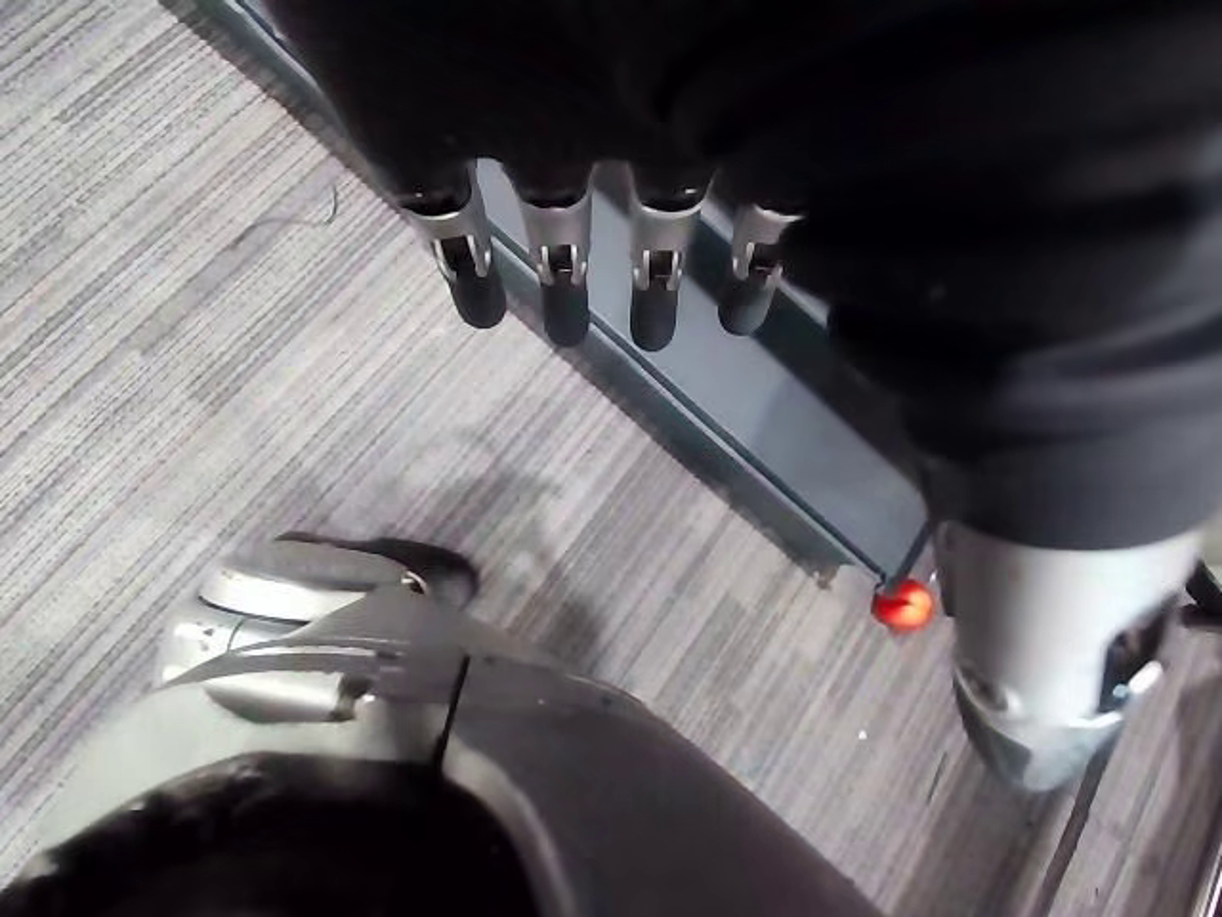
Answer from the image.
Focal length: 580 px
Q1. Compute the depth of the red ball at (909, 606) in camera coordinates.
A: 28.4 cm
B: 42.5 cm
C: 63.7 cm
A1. C

